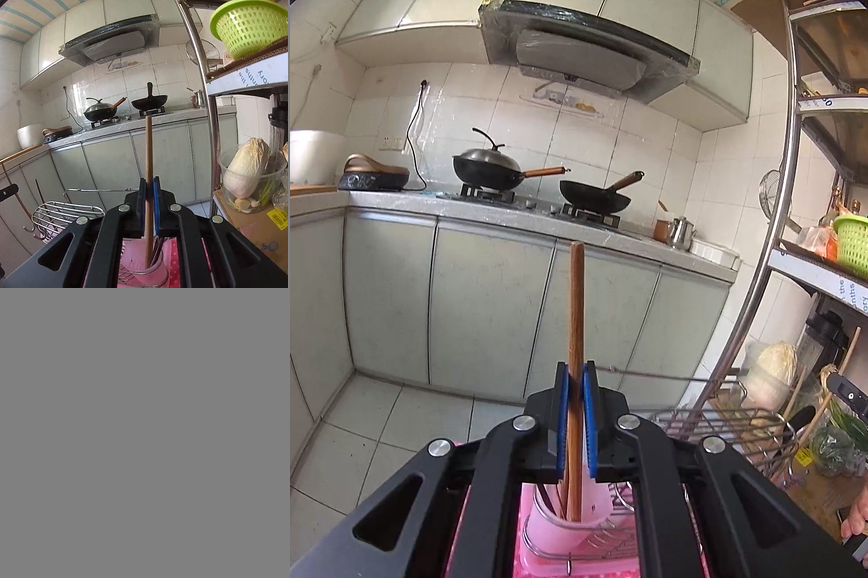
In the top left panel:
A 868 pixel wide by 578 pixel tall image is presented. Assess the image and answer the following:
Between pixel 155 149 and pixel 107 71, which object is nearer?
pixel 155 149

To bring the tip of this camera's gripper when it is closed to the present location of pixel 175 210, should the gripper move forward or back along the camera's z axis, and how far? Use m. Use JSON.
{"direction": "back", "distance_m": 0.054}

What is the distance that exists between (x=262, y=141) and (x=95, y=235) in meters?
0.48

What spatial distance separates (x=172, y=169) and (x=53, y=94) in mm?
1733

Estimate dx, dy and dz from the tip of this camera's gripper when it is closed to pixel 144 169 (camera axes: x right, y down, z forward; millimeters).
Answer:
(-4, 147, 845)

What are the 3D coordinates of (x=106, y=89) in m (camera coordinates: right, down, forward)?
(-0.425, -0.612, 1.398)

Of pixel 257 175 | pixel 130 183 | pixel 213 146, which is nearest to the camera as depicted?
pixel 257 175

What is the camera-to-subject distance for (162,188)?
39.37 inches

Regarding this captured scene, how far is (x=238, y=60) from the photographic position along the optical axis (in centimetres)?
17.1

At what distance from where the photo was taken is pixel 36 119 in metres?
1.40

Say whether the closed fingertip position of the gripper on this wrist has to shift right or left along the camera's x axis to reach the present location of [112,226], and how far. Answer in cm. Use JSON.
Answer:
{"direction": "left", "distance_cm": 2.3}

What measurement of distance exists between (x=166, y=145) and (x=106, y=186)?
580mm

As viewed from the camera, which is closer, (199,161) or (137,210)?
(137,210)

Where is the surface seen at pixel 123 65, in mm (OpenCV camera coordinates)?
(-232, -869, 1316)

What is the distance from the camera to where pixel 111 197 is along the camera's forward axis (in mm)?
1070

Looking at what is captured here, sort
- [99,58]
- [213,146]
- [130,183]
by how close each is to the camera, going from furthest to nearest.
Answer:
[99,58]
[130,183]
[213,146]

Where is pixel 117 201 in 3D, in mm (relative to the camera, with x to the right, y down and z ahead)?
(-225, 490, 1076)

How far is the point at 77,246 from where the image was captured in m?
0.04

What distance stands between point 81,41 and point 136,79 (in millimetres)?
717

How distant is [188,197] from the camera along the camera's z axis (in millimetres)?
1009

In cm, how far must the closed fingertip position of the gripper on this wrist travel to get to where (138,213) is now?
5.2

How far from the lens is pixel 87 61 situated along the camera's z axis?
50.25 inches

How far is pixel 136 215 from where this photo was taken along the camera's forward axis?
76mm

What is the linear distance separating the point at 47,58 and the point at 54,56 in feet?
0.40

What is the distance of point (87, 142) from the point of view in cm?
96.1

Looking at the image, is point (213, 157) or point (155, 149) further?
point (155, 149)

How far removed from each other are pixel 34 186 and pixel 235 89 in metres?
1.24
